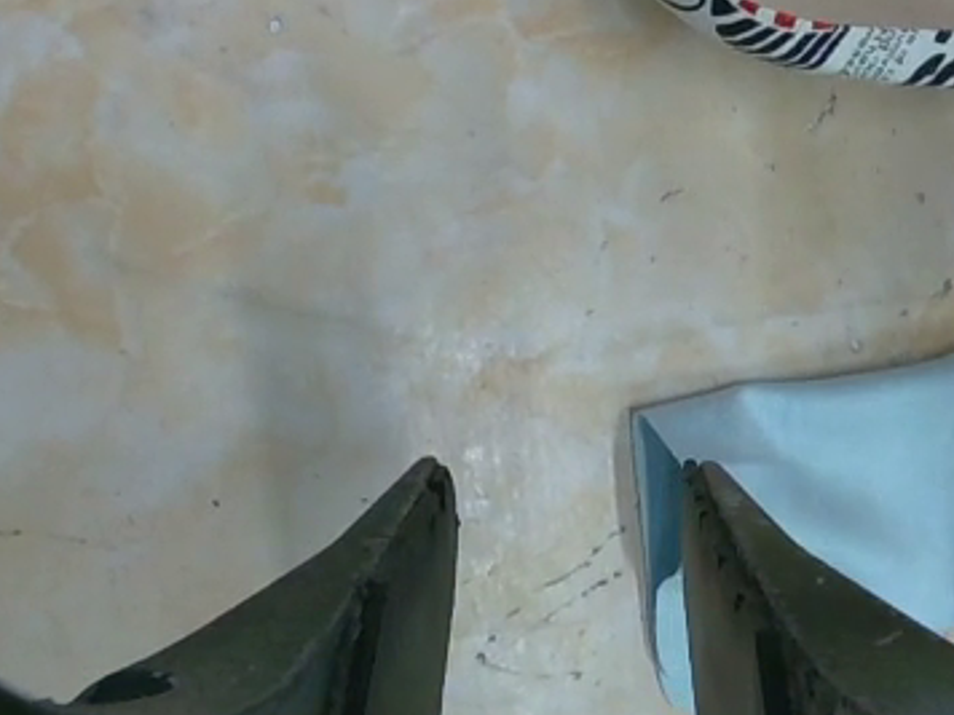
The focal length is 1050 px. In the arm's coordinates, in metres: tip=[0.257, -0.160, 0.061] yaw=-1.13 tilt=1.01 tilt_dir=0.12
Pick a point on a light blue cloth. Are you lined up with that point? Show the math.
Light blue cloth: pixel (933, 480)
Where the gripper would land if lowered vertically: (452, 473)
Offset right in the picture ≈ 0.123 m
Offset up in the picture ≈ -0.005 m
Picture right, in the arm's axes = (cos(yaw), sin(yaw)) = (cos(-1.13), sin(-1.13)) = (0.427, -0.904)
Picture up, in the arm's axes = (-sin(yaw), cos(yaw)) = (0.904, 0.427)
Move = offset right × picture right + offset up × picture up = 0.123 × (0.427, -0.904) + (-0.005) × (0.904, 0.427) = (0.048, -0.113) m
Target = tip + move = (0.257, -0.160) + (0.048, -0.113) = (0.305, -0.273) m
Distance to move = √(0.048² + (-0.113)²) = 0.123 m
Lined up (within 0.02 m)? 0.123 ≥ 0.02, so no
